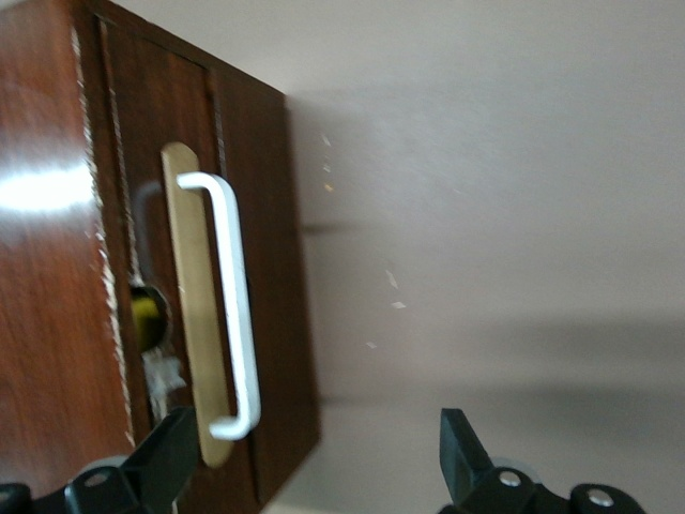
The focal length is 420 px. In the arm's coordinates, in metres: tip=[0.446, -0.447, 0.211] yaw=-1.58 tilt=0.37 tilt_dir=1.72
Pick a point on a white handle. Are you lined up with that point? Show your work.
White handle: pixel (229, 427)
Going straight down, the gripper lands at: (422, 296)
Gap right in the picture ≈ -0.088 m
Gap up in the picture ≈ -0.051 m
Picture right, in the arm's axes = (cos(yaw), sin(yaw)) = (cos(-1.58), sin(-1.58)) = (-0.009, -1.000)
Picture up, in the arm's axes = (-sin(yaw), cos(yaw)) = (1.000, -0.009)
Move = gap right × picture right + gap up × picture up = -0.088 × (-0.009, -1.000) + (-0.051) × (1.000, -0.009) = (-0.050, 0.088) m
Target = tip + move = (0.446, -0.447) + (-0.050, 0.088) = (0.396, -0.359) m
Distance to move = √((-0.050)² + 0.088²) = 0.101 m
Lined up (within 0.02 m)? 0.101 ≥ 0.02, so no
